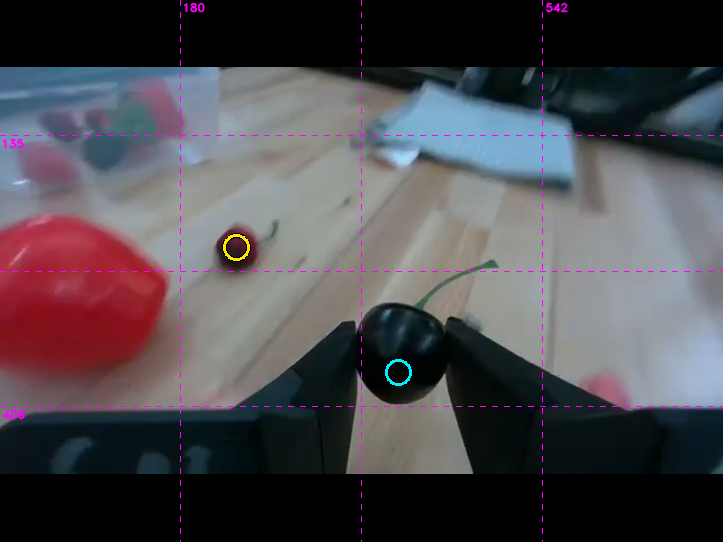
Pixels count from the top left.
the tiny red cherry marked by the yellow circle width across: 0.023 meters
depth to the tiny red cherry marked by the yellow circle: 0.193 meters
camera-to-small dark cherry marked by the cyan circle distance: 0.091 meters
